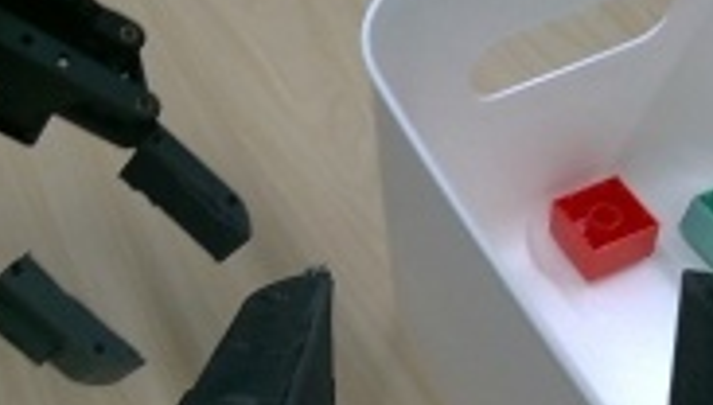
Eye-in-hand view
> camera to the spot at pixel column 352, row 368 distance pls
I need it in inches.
12.9 in
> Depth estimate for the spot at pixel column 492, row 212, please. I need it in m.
0.336 m
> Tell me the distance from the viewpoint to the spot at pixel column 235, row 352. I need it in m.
0.080 m
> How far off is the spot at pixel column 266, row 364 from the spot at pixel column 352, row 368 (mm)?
256 mm
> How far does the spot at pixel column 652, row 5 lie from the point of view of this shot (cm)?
44.9 cm
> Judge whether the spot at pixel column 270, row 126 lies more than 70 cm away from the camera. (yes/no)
no
